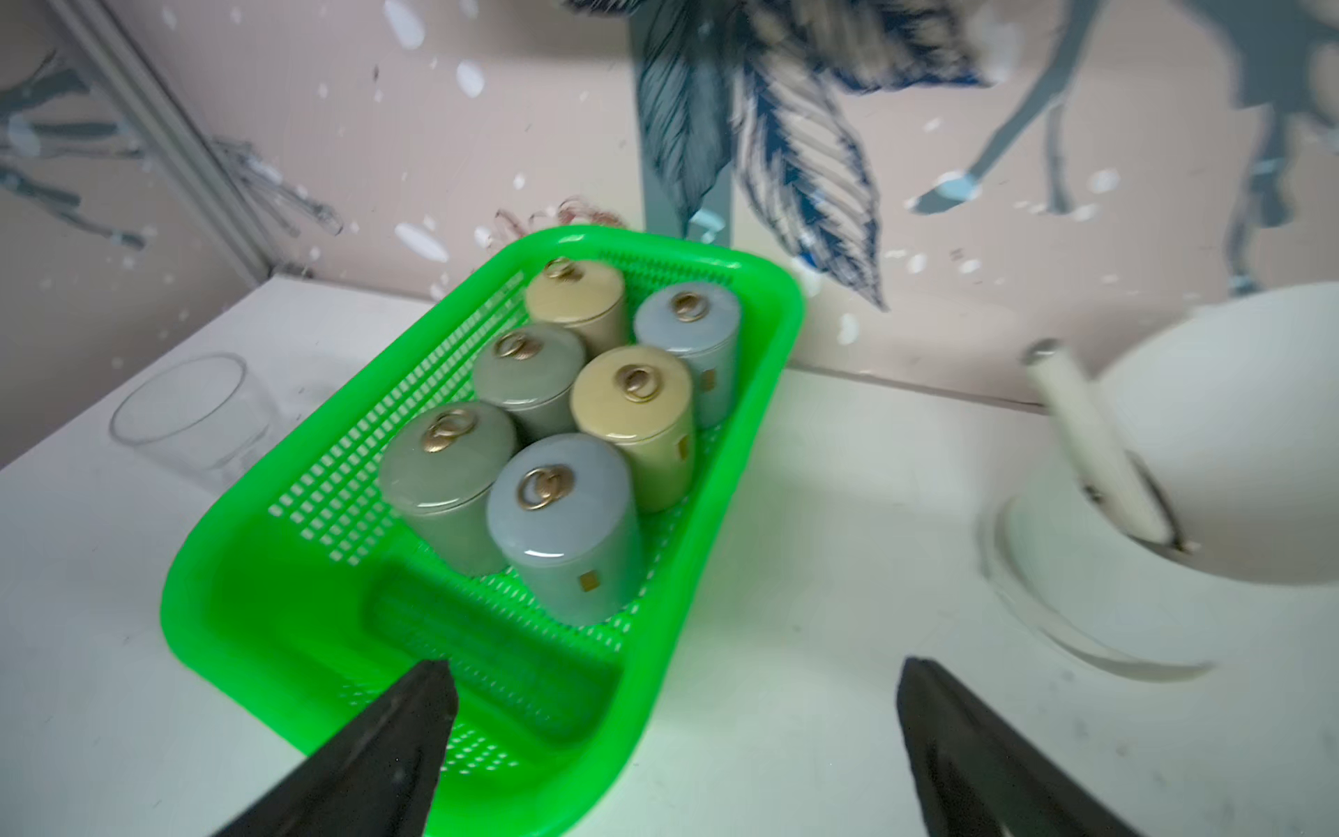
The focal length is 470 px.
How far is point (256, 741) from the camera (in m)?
0.274
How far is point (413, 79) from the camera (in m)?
0.421
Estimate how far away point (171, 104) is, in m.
0.507
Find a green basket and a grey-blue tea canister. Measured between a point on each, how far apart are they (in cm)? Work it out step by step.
Green basket: pixel (309, 597), depth ~ 28.8 cm
Grey-blue tea canister: pixel (565, 530), depth ~ 24.1 cm
Offset across the image ~ 17.5 cm
Depth offset = 28.8 - 24.1 = 4.7 cm
Total distance = sqrt(offset across the image**2 + depth offset**2) = sqrt(17.5**2 + 4.7**2) = 18.1 cm
